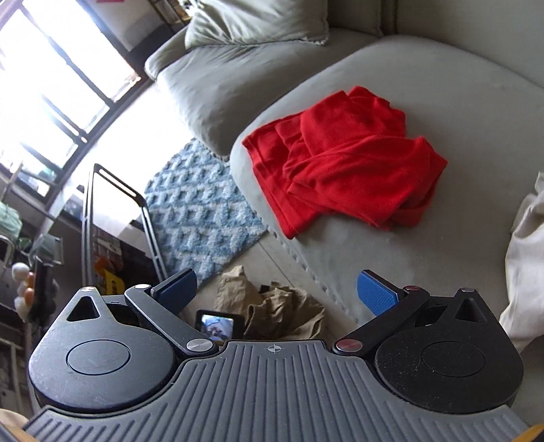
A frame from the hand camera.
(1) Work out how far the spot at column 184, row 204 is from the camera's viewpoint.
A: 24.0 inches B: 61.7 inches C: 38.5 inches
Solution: C: 38.5 inches
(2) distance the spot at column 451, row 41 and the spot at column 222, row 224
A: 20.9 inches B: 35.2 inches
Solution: B: 35.2 inches
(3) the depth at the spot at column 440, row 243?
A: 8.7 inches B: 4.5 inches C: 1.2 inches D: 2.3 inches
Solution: A: 8.7 inches
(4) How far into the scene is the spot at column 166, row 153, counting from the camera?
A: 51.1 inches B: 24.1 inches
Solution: A: 51.1 inches
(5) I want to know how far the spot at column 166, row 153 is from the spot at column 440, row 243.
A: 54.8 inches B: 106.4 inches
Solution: A: 54.8 inches
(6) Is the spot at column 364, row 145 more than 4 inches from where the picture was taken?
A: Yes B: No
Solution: A: Yes
